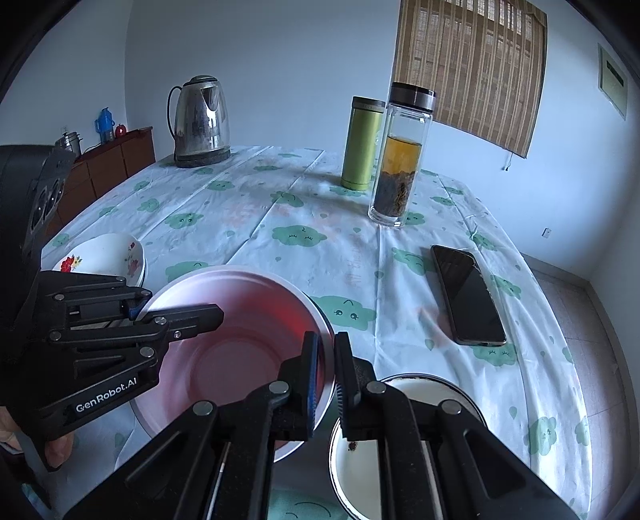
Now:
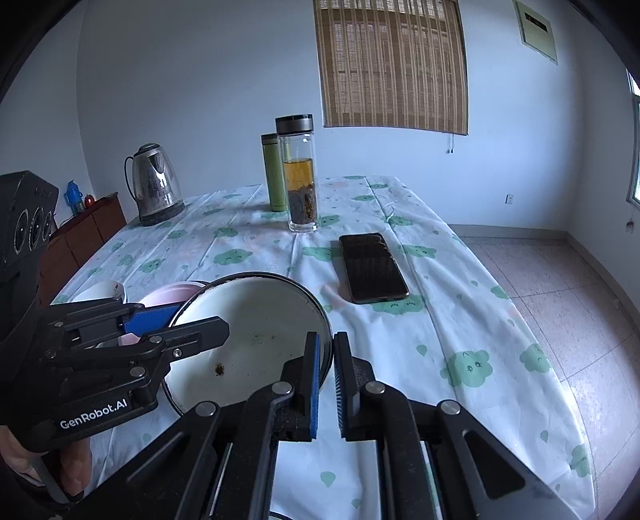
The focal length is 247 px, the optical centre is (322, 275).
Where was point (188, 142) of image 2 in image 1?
[239, 89]
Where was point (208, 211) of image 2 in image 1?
[260, 166]
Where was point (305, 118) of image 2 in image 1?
[431, 96]
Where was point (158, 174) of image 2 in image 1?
[209, 111]
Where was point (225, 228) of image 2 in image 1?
[285, 193]
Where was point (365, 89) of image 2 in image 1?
[437, 83]
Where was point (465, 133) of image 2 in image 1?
[523, 156]
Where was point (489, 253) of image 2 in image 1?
hidden
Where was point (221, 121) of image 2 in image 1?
[279, 76]
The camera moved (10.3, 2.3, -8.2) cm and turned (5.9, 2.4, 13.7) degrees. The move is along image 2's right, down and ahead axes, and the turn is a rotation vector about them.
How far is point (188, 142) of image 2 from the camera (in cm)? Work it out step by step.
In image 1: (239, 89)
Lens distortion: too large to triangulate
Depth by eye ~ 156.6 cm
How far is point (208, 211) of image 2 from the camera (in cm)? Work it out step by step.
In image 1: (260, 166)
Lens distortion: too large to triangulate
Depth by eye ~ 61.7 cm
